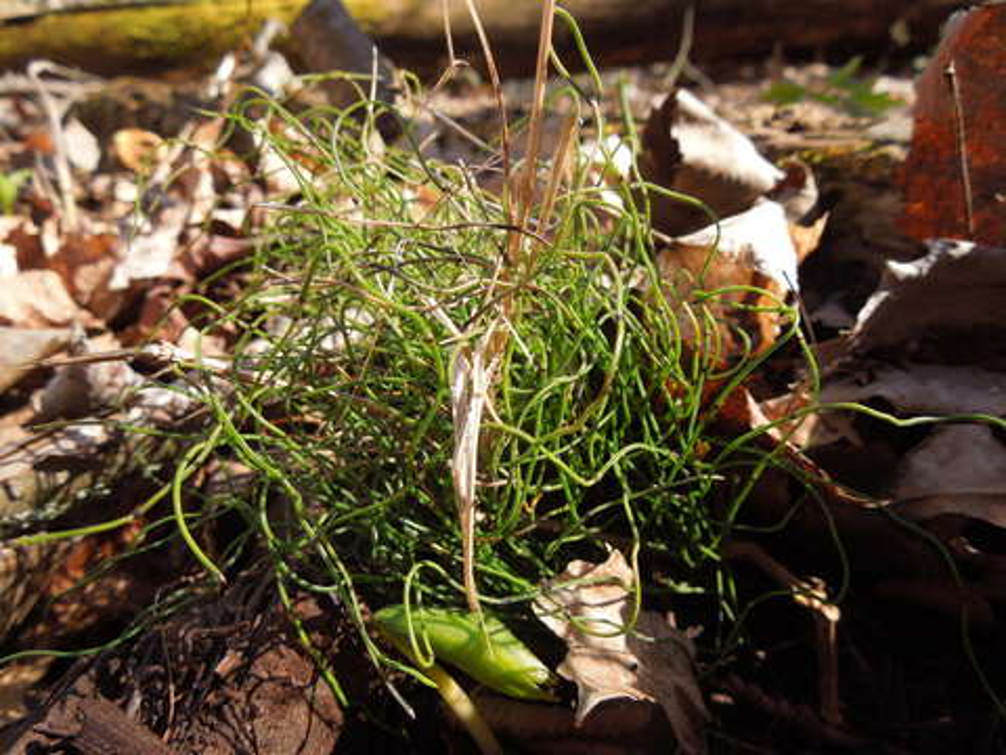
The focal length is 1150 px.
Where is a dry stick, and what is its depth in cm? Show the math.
Position in the image: (960, 145)
Edge pixels: (952, 59), (973, 238)
Apparent size = sqrt((973 - 952)^2 + (238 - 59)^2) = 180 px
True size ≈ 4.1 cm
Depth = focal length * true size / apparent size = 1150 * 4.1 / 180 = 26.2 cm
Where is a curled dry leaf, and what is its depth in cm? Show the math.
Position in the image: (736, 273)
Edge pixels: (694, 340), (778, 204)
Apparent size = sqrt((778 - 694)^2 + (340 - 204)^2) = 160 px
True size ≈ 3.6 cm
Depth = focal length * true size / apparent size = 1150 * 3.6 / 160 = 25.9 cm
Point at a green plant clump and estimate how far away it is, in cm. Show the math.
Position in the image: (445, 349)
Edge pixels: (206, 303), (751, 475)
Apparent size = sqrt((751 - 206)^2 + (475 - 303)^2) = 571 px
True size ≈ 11.7 cm
Depth = focal length * true size / apparent size = 1150 * 11.7 / 571 = 23.6 cm
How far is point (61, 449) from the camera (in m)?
0.286
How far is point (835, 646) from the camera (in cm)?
23.1
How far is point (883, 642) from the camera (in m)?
0.239
